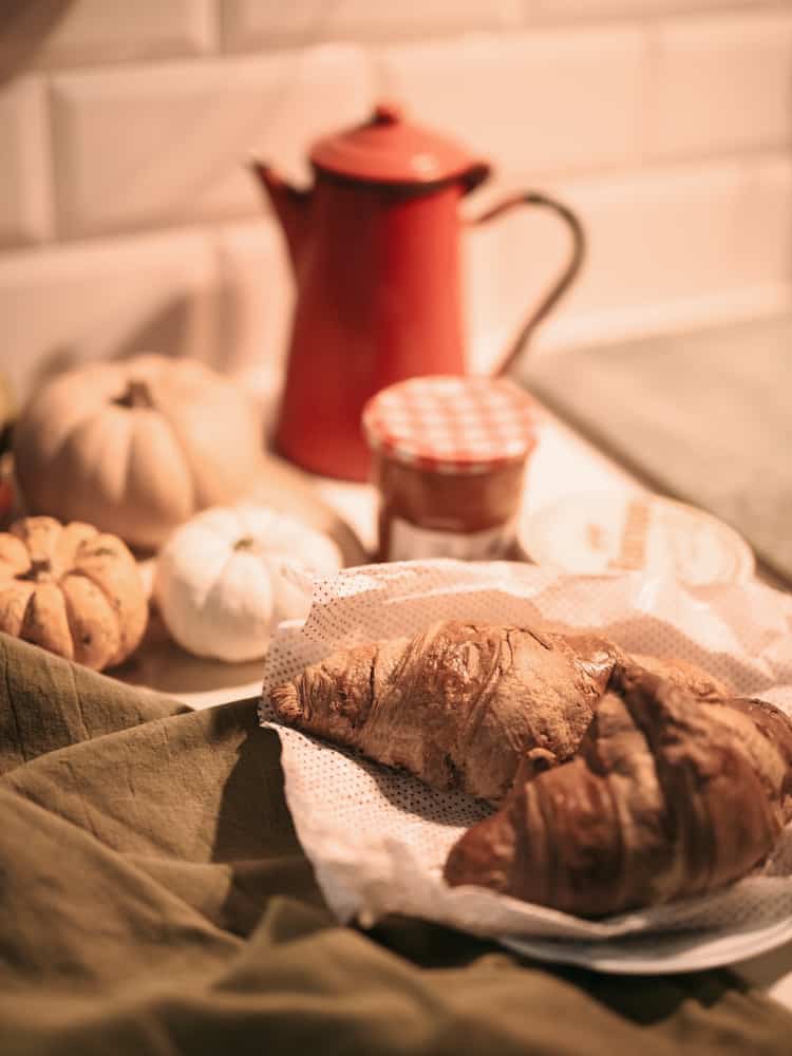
the golden croissant at (460, 702)_width (metres)	0.067
breadth of the small white pumpkin at (239, 579) (metres)	0.080
the jam inside jar at (448, 466) width (metres)	0.071
